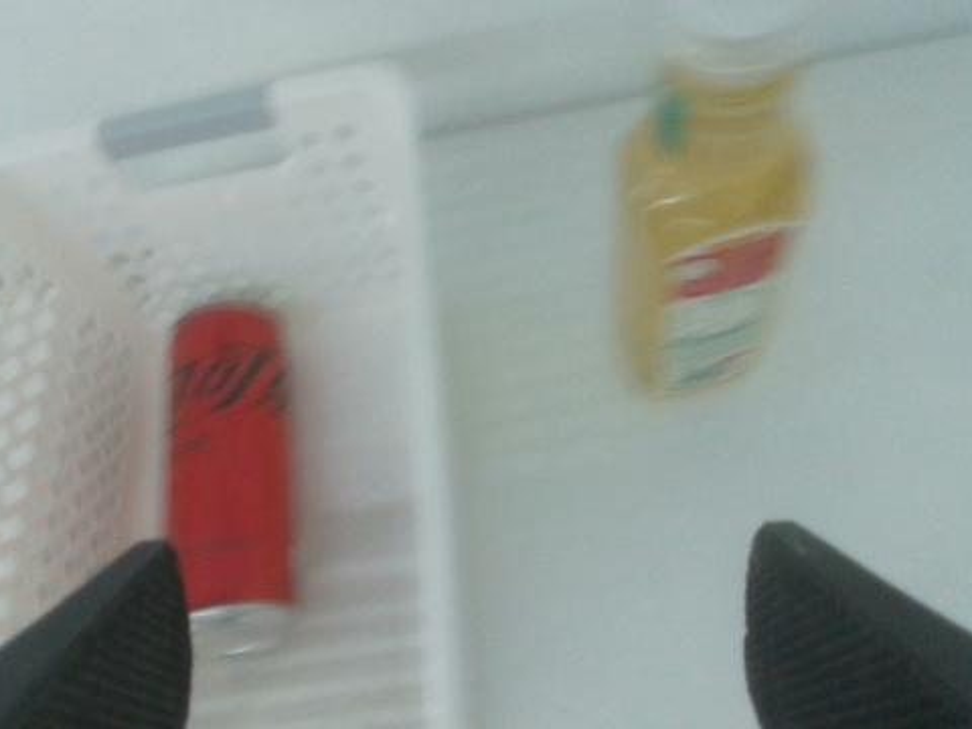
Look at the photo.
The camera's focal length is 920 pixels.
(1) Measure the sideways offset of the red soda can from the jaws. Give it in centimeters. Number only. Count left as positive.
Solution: +8.7
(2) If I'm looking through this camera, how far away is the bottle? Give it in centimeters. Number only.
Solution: 28.9
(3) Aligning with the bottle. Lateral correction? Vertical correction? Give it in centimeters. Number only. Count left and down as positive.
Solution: -8.3, -3.1
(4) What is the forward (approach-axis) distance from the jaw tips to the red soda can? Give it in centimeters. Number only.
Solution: 22.3
